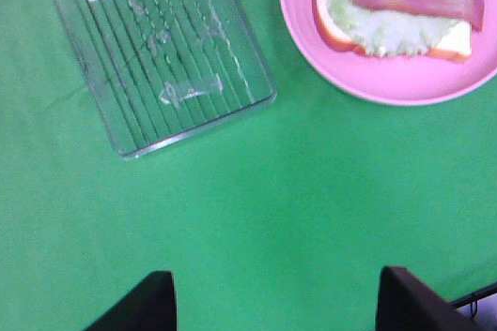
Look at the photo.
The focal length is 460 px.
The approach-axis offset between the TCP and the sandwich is 310 mm.
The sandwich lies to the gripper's right.
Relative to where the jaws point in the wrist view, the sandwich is 63 mm up.
